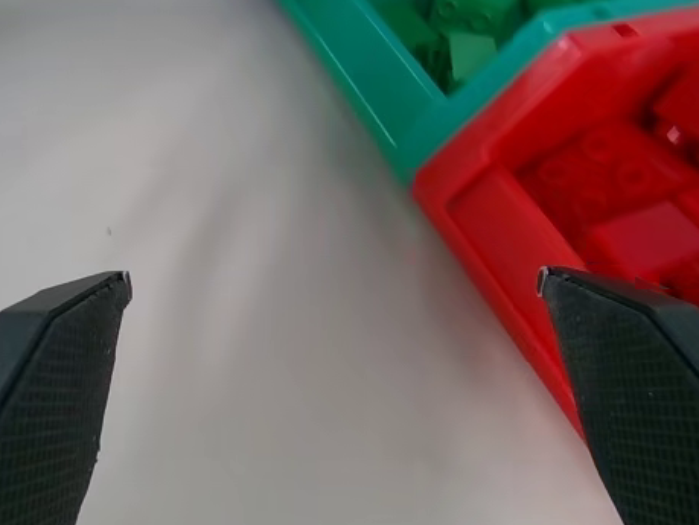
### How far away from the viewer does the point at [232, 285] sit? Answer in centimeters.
20.4 cm.

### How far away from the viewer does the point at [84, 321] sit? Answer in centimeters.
8.1 cm.

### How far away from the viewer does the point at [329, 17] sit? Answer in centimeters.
23.0 cm.

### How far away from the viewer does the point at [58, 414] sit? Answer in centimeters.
7.1 cm.

